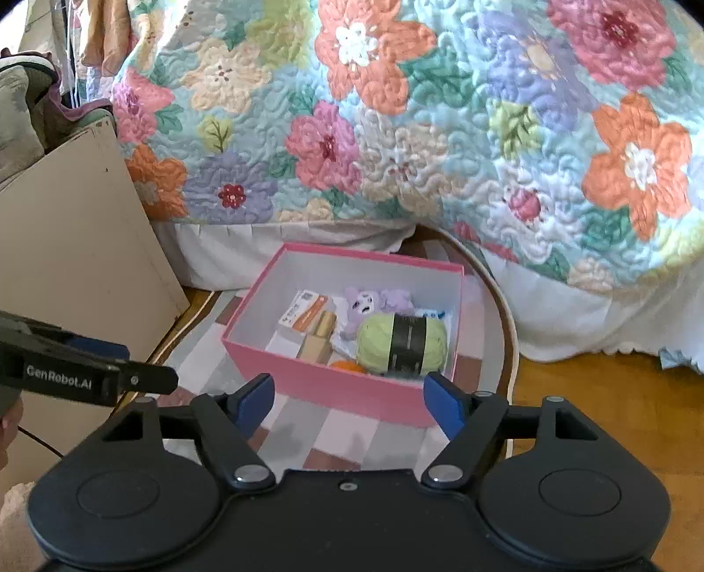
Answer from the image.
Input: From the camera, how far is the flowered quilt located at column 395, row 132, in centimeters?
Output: Depth: 33.6 centimeters.
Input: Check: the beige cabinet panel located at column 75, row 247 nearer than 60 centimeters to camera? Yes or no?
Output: yes
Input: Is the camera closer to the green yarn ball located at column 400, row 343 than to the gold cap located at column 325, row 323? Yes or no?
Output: yes
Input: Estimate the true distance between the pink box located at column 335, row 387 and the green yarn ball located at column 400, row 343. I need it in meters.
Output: That's roughly 0.093 meters.
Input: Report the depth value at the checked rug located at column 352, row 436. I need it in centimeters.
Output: Roughly 39.1 centimeters.
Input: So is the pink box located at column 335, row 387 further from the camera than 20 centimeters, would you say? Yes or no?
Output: yes
